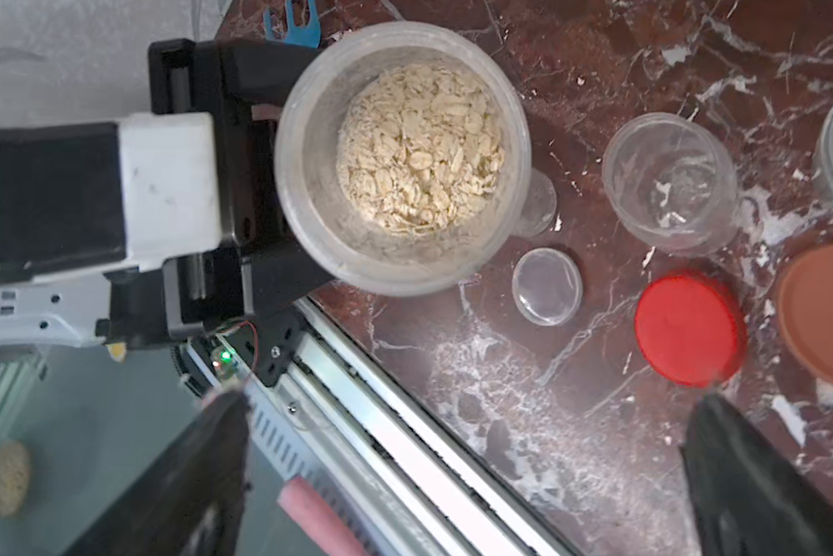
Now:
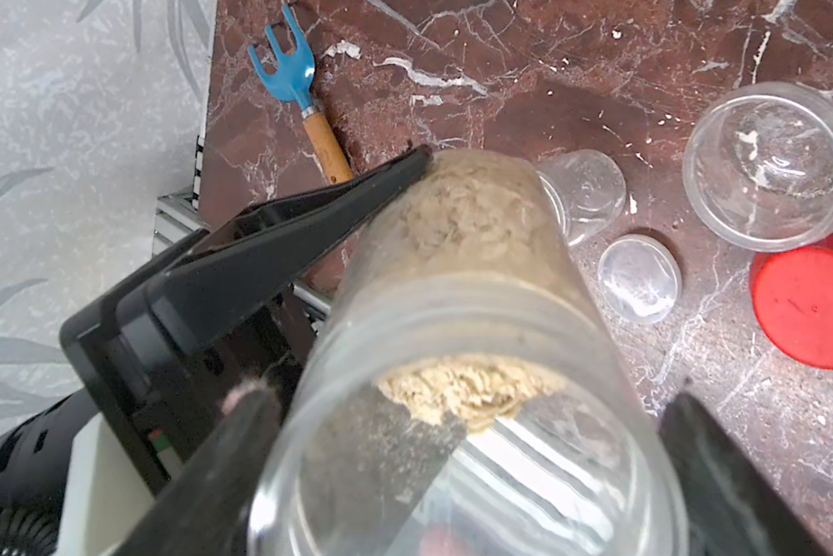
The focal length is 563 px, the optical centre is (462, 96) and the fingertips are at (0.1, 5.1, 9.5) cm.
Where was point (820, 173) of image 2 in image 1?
[704, 181]
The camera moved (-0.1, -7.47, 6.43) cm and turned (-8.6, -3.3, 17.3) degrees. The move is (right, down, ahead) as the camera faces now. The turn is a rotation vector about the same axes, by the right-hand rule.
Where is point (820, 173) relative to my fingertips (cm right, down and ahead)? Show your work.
Match in image 1: (704, 181)
Lens distortion: small
With the camera's turn undone = (704, 181) rotated by (8.6, 3.3, -17.3) degrees = (745, 16)
Shift in y = 16 - 173 = -157 px
Pixels from centre = 16 - 96 = -80 px
Depth = (focal length * move down - pixels from centre * move ahead) / shift = (563 * (-7.47) - (-80) * 6.43) / (-157) = (-4205.61 - (-514.4)) / (-157) = -3691.21 / (-157) = 23.5 cm
Right of the camera: about 15.0 cm
Down from the camera: about 3.0 cm
Offset = (right, down, depth) - fingertips = (15.0, 3.0, 23.5) - (0.1, 5.1, 9.5) = (14.9, -2.1, 14.0) cm
Between the fingers? no
